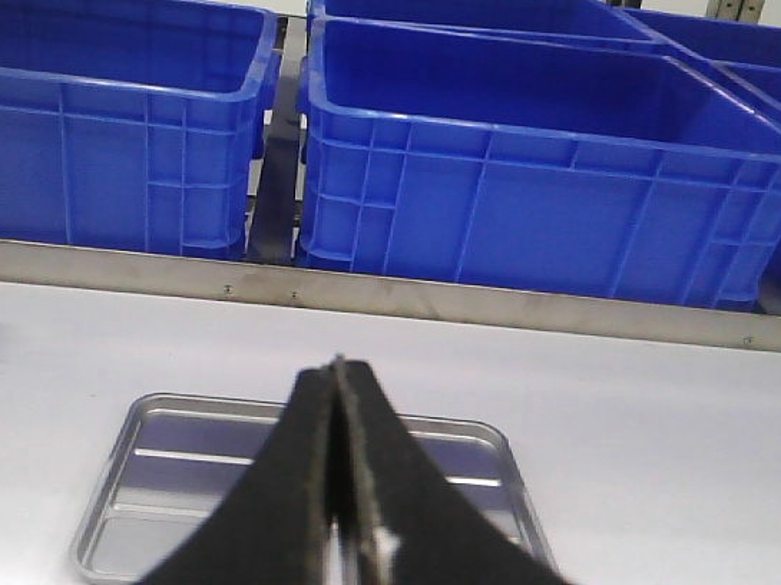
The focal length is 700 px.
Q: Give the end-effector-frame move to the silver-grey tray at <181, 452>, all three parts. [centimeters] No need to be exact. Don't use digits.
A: Nine centimetres to the left, twenty centimetres down and twenty-four centimetres forward.
